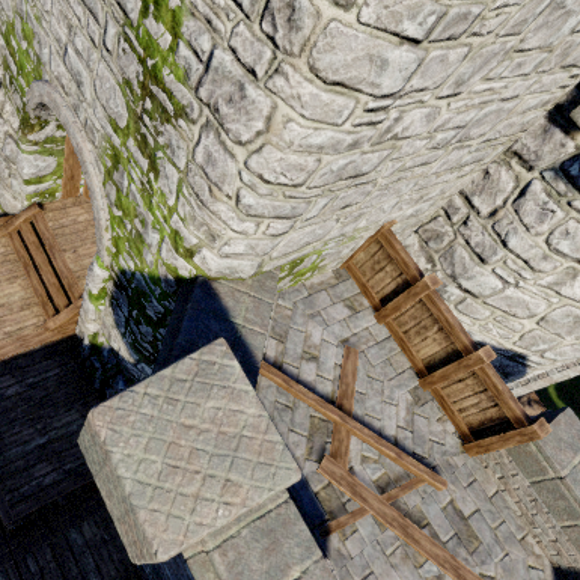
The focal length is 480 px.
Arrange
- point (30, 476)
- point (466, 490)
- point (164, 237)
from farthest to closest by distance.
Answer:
1. point (30, 476)
2. point (466, 490)
3. point (164, 237)

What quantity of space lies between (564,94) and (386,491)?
5484mm

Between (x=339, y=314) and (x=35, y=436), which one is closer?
(x=339, y=314)

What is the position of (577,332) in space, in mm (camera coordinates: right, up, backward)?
(4765, -739, -9009)

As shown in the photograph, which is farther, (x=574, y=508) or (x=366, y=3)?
(x=574, y=508)

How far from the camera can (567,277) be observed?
7967mm

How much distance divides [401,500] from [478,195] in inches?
183

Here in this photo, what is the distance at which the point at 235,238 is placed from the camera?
5027mm

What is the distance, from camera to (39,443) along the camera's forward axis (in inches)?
324

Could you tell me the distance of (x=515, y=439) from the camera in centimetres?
681

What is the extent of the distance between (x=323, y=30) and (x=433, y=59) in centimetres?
93

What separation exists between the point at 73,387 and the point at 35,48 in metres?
6.01

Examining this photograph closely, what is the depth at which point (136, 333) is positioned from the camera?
7.61 meters

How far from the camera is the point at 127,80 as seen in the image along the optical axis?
528cm

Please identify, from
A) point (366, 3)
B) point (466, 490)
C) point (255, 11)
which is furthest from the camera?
point (466, 490)

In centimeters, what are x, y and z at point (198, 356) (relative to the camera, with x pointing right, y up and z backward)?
(-82, -58, -413)

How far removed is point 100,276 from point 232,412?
4669 mm

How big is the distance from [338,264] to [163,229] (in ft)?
10.5

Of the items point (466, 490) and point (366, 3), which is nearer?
point (366, 3)

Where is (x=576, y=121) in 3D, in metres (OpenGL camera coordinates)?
(3.41, 2.04, -6.57)

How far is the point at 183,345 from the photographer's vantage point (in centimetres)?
509

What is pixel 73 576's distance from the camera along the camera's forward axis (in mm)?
9116

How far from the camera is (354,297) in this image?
8.04 metres
